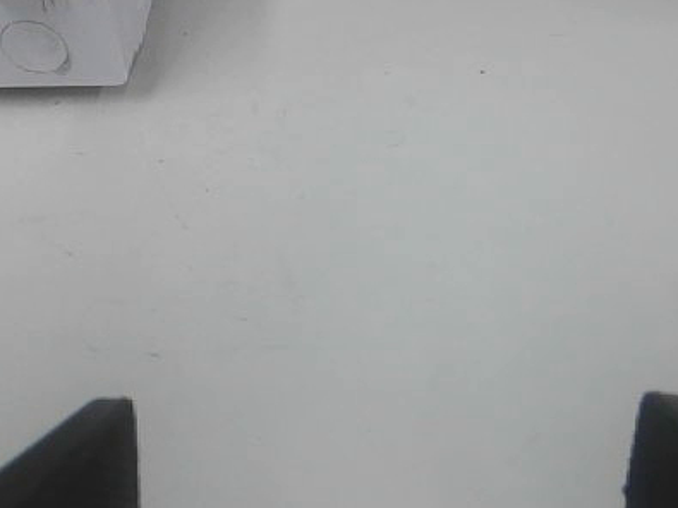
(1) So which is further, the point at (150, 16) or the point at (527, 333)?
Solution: point at (150, 16)
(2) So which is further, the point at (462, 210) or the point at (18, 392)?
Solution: point at (462, 210)
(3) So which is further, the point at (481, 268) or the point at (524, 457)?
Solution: point at (481, 268)
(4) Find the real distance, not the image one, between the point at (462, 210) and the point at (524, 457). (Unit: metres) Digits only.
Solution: 0.148
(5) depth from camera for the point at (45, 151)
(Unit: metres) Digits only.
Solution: 0.506
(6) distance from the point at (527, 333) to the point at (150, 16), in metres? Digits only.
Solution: 0.343
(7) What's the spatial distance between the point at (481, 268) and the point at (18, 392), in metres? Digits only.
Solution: 0.231
